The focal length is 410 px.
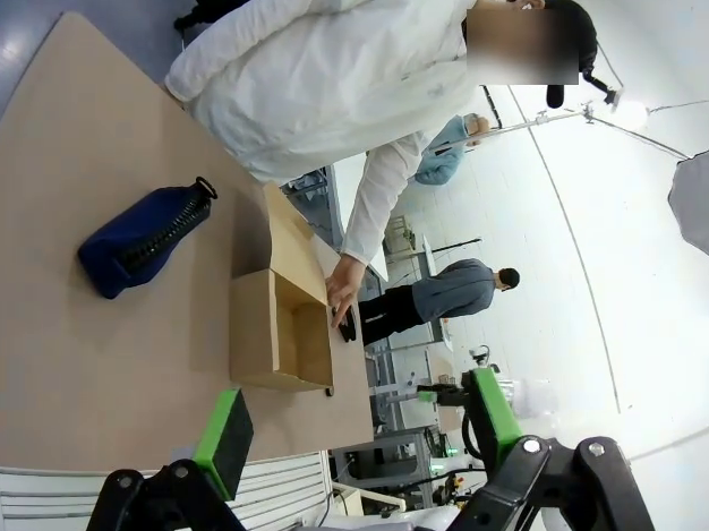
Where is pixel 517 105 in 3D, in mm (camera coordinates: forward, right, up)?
(4539, 1995, 1969)

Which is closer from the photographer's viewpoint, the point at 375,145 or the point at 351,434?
the point at 375,145

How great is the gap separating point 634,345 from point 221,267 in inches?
167.01

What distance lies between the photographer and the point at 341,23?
0.618 metres

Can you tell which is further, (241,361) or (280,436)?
(280,436)

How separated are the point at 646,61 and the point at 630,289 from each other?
2.815 meters

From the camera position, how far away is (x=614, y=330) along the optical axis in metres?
3.632

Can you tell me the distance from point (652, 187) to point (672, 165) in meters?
0.413

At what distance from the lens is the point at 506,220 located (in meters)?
4.505

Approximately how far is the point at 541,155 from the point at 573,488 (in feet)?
17.030

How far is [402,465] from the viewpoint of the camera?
9.464ft

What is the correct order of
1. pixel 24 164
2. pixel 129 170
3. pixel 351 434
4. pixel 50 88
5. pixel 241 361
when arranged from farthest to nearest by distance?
pixel 351 434
pixel 241 361
pixel 129 170
pixel 50 88
pixel 24 164

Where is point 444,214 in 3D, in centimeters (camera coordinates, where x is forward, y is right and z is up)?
(487.3, 108.8, 61.8)

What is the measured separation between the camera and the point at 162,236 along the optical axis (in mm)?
424

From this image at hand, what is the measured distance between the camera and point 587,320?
379.4cm

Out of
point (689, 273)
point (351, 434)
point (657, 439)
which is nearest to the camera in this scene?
point (351, 434)

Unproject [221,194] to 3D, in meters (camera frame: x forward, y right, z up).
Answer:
(0.740, -0.250, 0.135)

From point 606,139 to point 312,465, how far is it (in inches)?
193.46

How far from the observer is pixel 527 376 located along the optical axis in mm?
3892

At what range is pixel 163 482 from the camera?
0.311ft

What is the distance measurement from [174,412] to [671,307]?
15.040 ft

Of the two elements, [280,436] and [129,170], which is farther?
[280,436]

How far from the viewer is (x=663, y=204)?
144.95 inches
